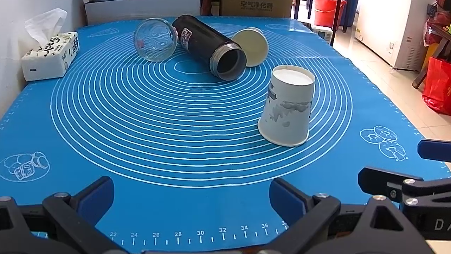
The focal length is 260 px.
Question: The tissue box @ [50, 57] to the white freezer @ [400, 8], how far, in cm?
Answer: 216.7 cm

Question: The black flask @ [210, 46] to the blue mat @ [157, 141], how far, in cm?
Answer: 18.7 cm

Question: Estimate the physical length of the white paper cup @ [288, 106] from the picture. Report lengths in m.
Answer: 0.097 m

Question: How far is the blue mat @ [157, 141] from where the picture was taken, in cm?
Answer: 31.3 cm

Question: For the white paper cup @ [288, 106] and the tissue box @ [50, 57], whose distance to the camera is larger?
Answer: the tissue box

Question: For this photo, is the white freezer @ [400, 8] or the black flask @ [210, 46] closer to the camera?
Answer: the black flask

